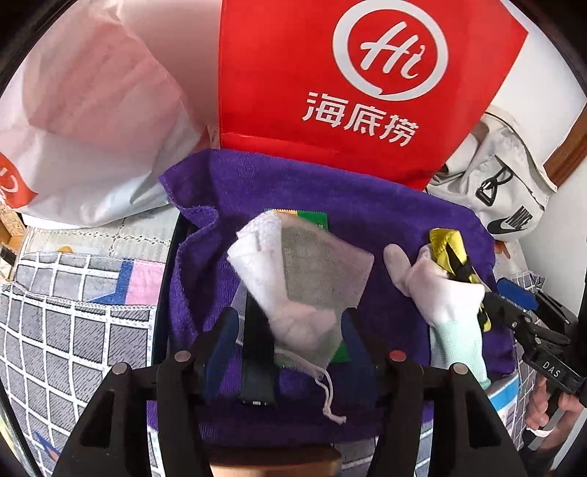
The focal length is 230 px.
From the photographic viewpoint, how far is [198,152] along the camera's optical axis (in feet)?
0.528

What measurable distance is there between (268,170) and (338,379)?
17.3 centimetres

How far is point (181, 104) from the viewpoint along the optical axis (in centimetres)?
13.6

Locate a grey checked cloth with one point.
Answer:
[73,330]

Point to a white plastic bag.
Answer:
(92,121)

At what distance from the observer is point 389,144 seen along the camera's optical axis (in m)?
0.167

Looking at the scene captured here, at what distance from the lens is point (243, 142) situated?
0.175 metres

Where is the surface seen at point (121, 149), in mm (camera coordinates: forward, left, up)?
(106, 111, 70)

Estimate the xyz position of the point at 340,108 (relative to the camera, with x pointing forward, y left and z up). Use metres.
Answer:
(0.140, -0.038, 0.110)

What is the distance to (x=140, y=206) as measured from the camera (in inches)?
5.97

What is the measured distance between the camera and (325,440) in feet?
0.322

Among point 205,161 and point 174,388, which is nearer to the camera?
point 174,388

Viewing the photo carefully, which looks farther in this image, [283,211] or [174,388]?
[283,211]

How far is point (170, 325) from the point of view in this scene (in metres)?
0.120

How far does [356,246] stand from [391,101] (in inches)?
5.07

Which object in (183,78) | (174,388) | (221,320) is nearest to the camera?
(174,388)

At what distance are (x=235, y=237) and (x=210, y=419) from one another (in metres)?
0.135

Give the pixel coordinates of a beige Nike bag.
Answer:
(506, 191)

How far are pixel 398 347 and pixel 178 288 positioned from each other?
0.566 feet

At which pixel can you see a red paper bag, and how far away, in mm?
(367, 73), 111 mm

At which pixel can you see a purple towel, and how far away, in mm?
(330, 191), 197 mm

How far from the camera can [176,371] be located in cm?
6.5

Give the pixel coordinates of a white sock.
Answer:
(264, 272)
